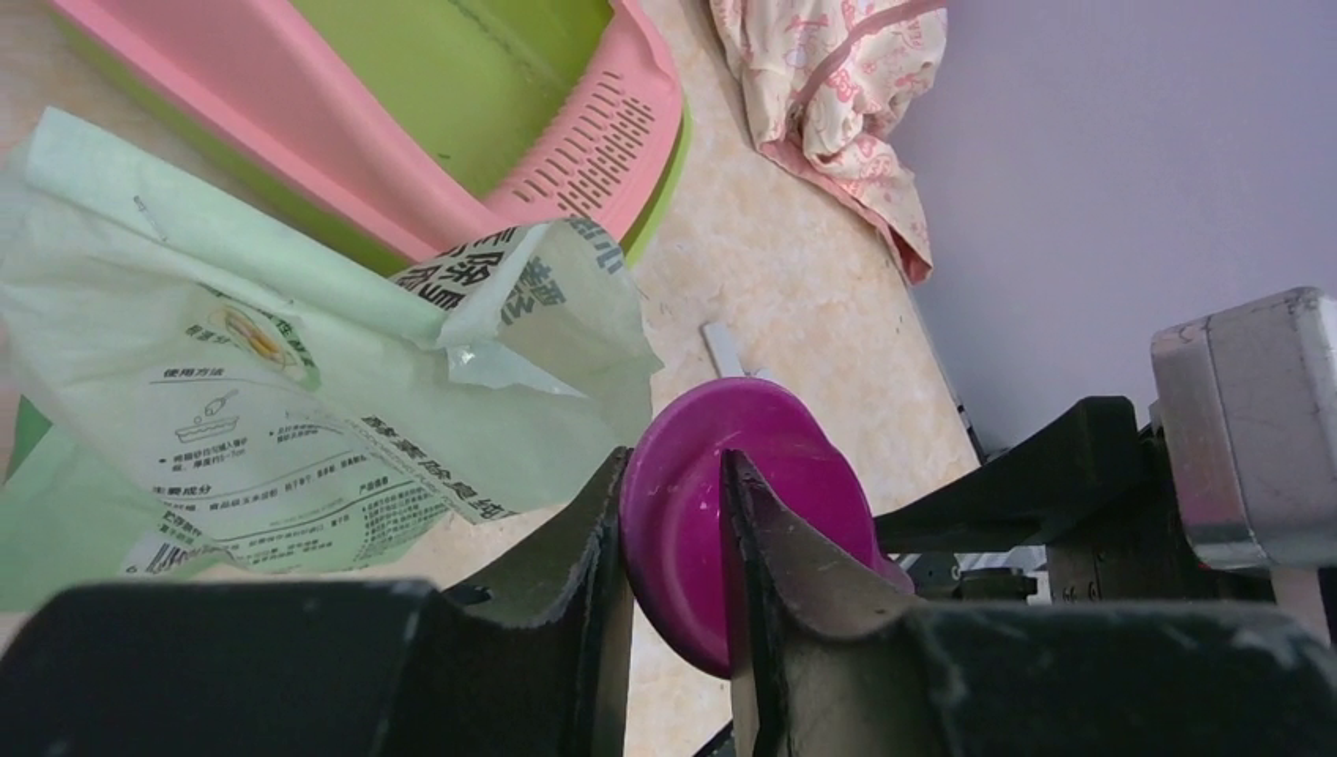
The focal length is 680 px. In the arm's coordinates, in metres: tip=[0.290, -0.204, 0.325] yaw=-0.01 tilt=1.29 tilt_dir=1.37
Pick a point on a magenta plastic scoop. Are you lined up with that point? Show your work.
Magenta plastic scoop: at (735, 413)
Where the gripper would land, going straight down: (679, 466)
Offset right in the image ≈ 0.003 m
Offset up in the image ≈ 0.008 m
Image right, in the arm's axes = (cos(yaw), sin(yaw)) = (cos(-0.01), sin(-0.01)) = (1.000, -0.010)
Image up, in the arm's axes = (-sin(yaw), cos(yaw)) = (0.010, 1.000)
Move = offset right · image right + offset up · image up = 0.003 · (1.000, -0.010) + 0.008 · (0.010, 1.000) = (0.003, 0.008) m
Goal = tip + move = (0.290, -0.204) + (0.003, 0.008) = (0.293, -0.196) m
Distance to move = √(0.003² + 0.008²) = 0.009 m
Lined up (within 0.02 m)? 0.009 < 0.02, so yes
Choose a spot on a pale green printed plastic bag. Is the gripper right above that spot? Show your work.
Pale green printed plastic bag: at (257, 417)
Where the gripper would land, going straight down: (679, 466)
Offset right in the image ≈ -0.078 m
Offset up in the image ≈ 0.045 m
Image right, in the arm's axes = (cos(yaw), sin(yaw)) = (cos(-0.01), sin(-0.01)) = (1.000, -0.010)
Image up, in the arm's axes = (-sin(yaw), cos(yaw)) = (0.010, 1.000)
Move = offset right · image right + offset up · image up = -0.078 · (1.000, -0.010) + 0.045 · (0.010, 1.000) = (-0.078, 0.046) m
Goal = tip + move = (0.290, -0.204) + (-0.078, 0.046) = (0.212, -0.158) m
Distance to move = √((-0.078)² + 0.046²) = 0.091 m
Lined up (within 0.02 m)? 0.091 ≥ 0.02, so no
